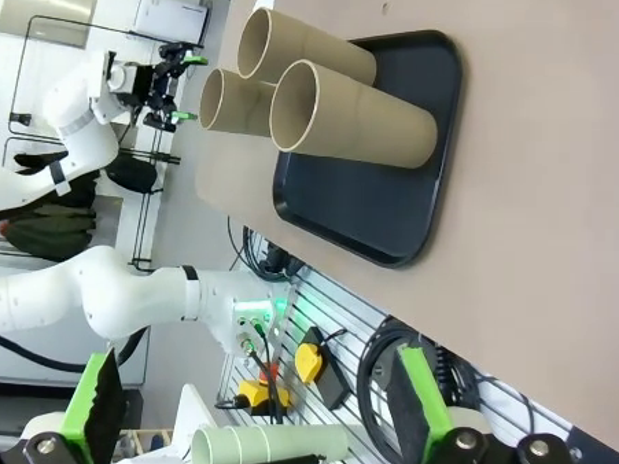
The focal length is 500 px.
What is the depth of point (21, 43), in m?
3.77
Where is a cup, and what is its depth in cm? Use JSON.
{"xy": [235, 103], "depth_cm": 62.4}
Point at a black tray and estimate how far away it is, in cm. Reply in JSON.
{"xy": [372, 210], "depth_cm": 57.1}
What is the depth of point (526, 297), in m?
0.37
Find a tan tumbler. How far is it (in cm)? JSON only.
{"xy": [327, 114], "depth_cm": 41.2}
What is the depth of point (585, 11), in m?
0.32
